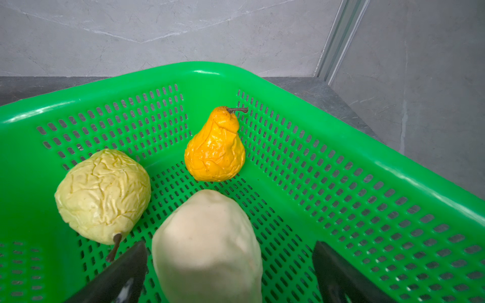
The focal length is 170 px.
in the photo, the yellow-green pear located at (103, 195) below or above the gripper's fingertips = above
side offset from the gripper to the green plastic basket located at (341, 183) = right: 0.088m
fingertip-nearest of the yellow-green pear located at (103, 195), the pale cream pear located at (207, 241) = the pale cream pear
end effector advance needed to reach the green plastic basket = 0.053m
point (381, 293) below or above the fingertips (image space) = below
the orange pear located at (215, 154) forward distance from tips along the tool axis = 0.088m
